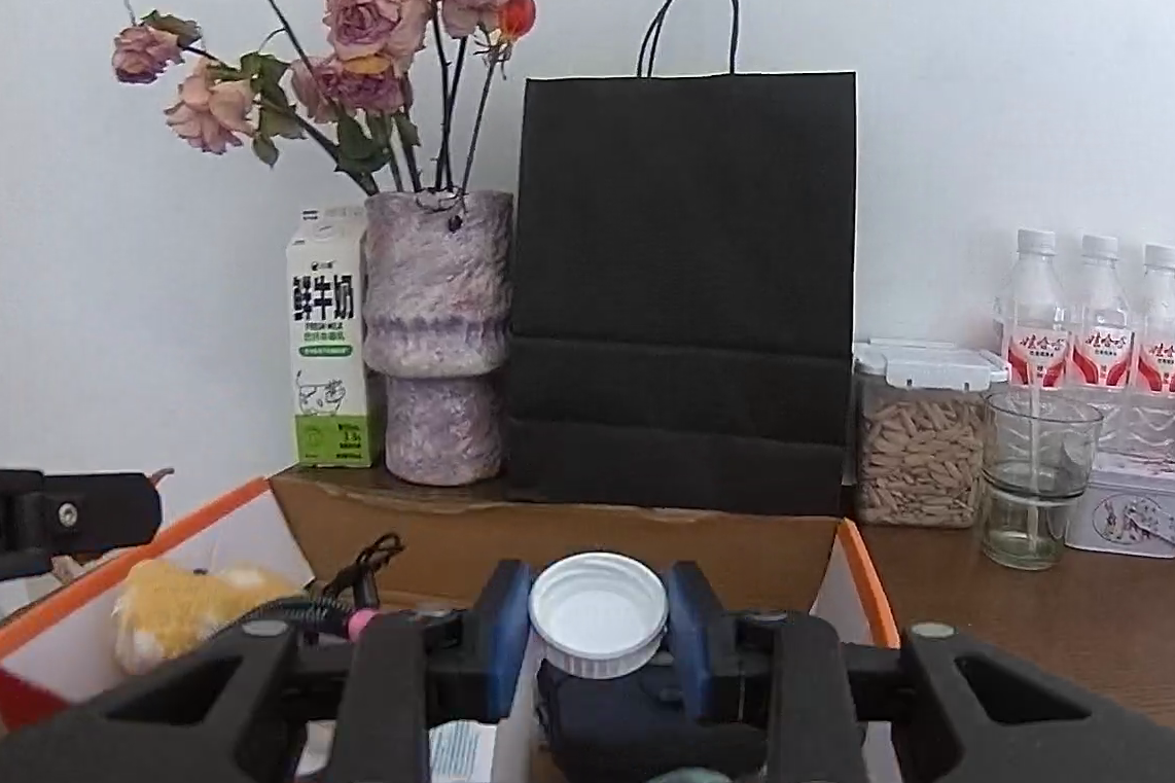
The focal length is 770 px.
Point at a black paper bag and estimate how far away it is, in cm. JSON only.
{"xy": [685, 293], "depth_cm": 55.1}
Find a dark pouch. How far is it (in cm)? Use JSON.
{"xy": [639, 725], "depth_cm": 22.5}
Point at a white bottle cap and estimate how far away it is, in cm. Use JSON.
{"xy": [598, 614], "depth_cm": 12.9}
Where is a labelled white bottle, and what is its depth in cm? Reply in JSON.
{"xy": [464, 751], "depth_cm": 20.7}
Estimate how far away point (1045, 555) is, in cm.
45.8
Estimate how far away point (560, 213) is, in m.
0.567
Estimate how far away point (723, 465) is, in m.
0.563
